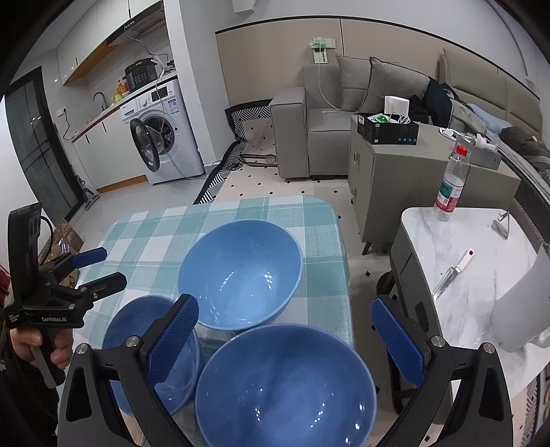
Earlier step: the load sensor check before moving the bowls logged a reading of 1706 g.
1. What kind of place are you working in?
A home living area
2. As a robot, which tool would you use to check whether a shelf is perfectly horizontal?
A spirit level
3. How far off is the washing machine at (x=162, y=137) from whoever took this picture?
About 127.5 cm
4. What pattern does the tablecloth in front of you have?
Checked
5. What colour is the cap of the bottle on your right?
The bottle's cap is red.
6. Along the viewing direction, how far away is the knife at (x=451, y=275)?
About 37.2 cm
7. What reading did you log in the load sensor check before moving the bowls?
The load sensor check logged a reading of 1706 g.
